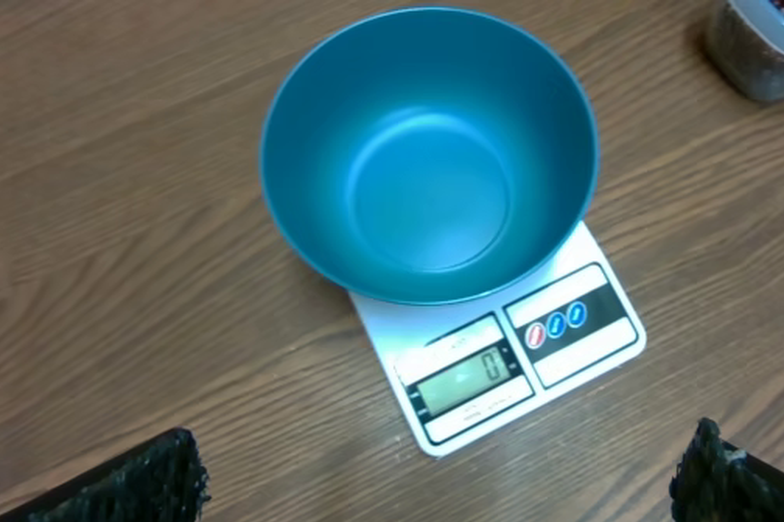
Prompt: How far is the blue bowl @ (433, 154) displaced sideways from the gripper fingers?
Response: left: 1.0 centimetres

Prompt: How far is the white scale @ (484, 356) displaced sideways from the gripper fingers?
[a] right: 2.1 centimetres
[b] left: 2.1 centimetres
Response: a

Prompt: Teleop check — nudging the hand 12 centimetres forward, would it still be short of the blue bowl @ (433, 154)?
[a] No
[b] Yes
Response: b

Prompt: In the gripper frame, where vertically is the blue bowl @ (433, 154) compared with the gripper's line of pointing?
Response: up: 0.3 centimetres

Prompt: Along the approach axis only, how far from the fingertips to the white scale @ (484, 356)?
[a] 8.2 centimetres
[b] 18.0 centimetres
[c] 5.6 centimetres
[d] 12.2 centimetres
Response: b

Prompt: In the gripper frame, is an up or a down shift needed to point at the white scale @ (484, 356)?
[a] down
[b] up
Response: a

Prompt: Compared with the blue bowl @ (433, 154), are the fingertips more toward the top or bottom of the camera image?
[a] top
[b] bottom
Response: b

